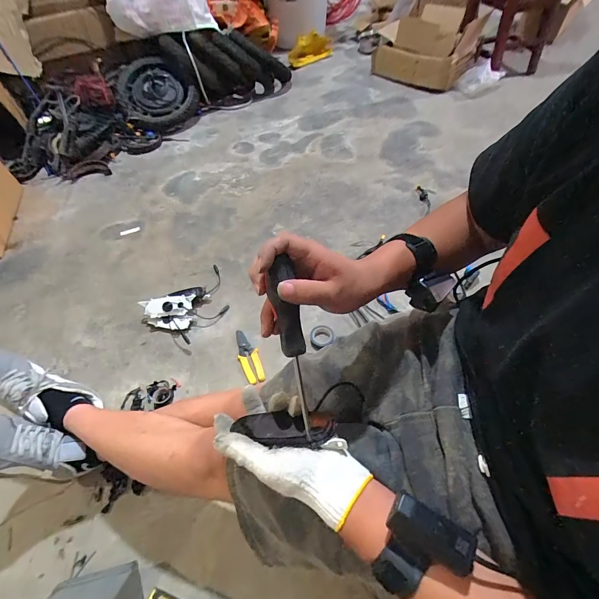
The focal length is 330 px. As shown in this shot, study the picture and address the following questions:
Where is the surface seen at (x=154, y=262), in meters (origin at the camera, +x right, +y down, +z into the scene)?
(-0.461, -0.119, 1.057)

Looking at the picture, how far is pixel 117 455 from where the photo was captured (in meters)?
0.54

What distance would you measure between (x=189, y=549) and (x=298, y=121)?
63.98 inches

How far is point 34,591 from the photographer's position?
0.60 metres

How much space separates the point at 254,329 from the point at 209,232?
41.2cm

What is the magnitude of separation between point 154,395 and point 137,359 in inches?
5.03

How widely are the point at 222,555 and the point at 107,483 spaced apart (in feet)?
0.97

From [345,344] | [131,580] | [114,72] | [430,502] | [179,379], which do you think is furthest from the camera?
[114,72]

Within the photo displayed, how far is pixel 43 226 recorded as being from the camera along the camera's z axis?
3.859 feet

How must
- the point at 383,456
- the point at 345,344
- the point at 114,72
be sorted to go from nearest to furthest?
1. the point at 383,456
2. the point at 345,344
3. the point at 114,72

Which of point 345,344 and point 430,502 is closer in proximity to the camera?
point 430,502

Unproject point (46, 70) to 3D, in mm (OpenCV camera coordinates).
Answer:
(-1150, -1043, 1510)

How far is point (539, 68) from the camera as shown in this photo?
173.5cm

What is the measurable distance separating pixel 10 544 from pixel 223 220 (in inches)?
37.80

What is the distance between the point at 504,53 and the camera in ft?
5.43

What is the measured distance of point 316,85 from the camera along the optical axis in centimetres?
182.8

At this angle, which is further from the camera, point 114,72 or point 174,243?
point 114,72

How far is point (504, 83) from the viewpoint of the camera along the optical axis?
67.83 inches

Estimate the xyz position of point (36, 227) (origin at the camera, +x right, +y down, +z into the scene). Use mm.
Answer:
(-939, -257, 1184)

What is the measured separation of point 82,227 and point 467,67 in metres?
1.95

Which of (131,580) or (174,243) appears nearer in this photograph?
(131,580)

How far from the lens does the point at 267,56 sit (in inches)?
71.69

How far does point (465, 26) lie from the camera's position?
1694mm
